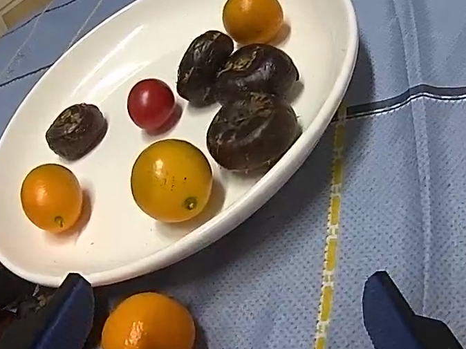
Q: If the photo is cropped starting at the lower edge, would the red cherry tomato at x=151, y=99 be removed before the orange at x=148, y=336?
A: no
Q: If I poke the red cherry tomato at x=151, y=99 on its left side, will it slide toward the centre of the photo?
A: yes
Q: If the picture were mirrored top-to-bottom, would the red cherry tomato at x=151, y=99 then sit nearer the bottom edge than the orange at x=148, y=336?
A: yes
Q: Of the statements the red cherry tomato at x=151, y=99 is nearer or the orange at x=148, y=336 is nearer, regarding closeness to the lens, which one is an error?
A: the red cherry tomato is nearer
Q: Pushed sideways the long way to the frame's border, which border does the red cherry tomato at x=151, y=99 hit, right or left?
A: right
